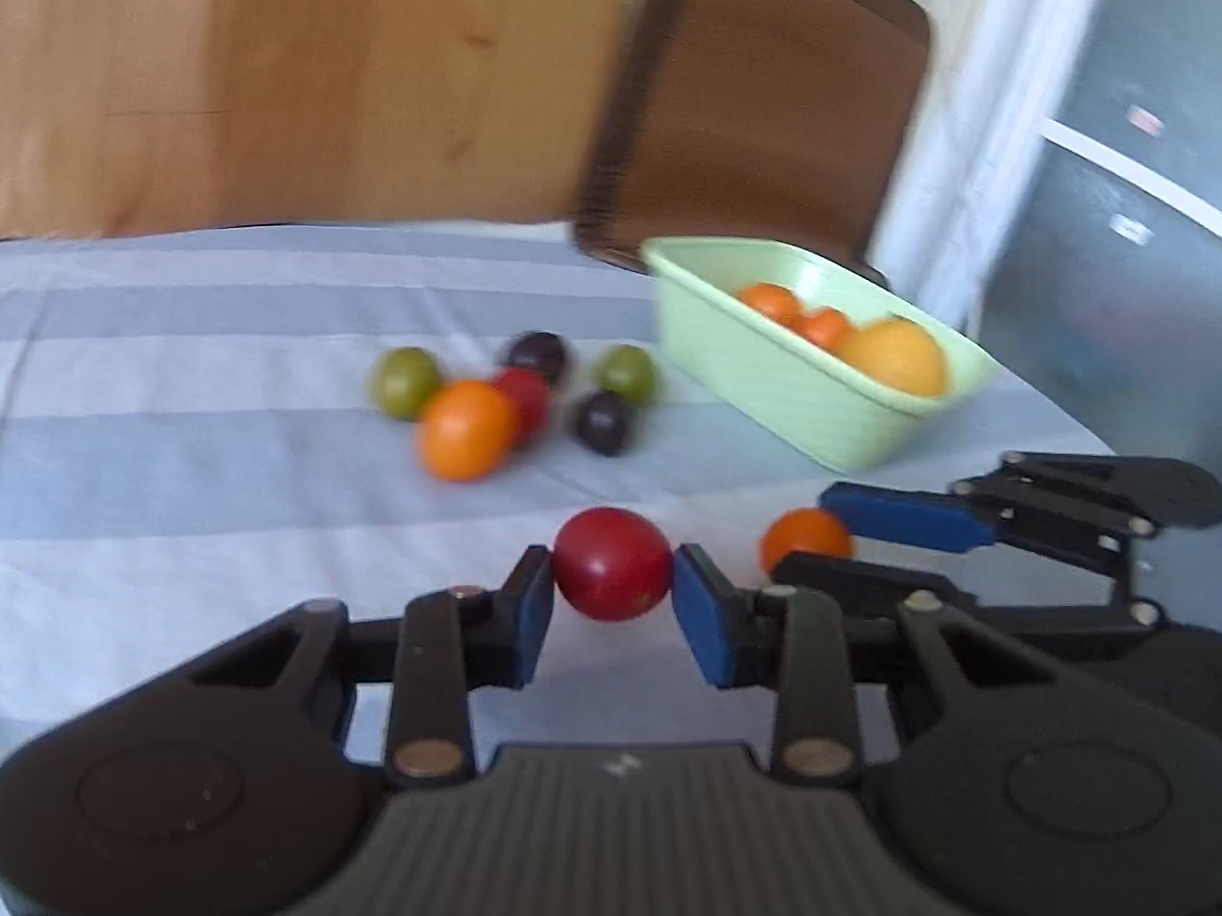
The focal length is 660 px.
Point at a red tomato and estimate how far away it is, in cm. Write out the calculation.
Position in the image: (608, 556)
Opposite edges: (612, 508), (612, 621)
Apparent span = 621 − 508 = 113 px
Real span ≈ 2.7 cm
Depth = focal length × real span ÷ apparent span = 660 × 2.7 ÷ 113 = 15.8 cm
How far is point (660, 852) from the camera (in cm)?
4.5
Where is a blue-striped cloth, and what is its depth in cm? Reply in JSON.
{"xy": [142, 448], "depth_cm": 17.8}
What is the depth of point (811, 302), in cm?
42.9
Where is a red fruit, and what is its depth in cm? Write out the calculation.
Position in the image: (529, 392)
Opposite edges: (514, 367), (539, 431)
Apparent span = √((539 − 514)² + (431 − 367)²) = 69 px
Real span ≈ 2.5 cm
Depth = focal length × real span ÷ apparent span = 660 × 2.5 ÷ 69 = 23.9 cm
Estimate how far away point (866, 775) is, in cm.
5.5
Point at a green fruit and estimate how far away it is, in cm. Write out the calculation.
Position in the image: (407, 376)
Opposite edges: (382, 411), (426, 352)
Apparent span = √((426 − 382)² + (411 − 352)²) = 74 px
Real span ≈ 2.7 cm
Depth = focal length × real span ÷ apparent span = 660 × 2.7 ÷ 74 = 24.1 cm
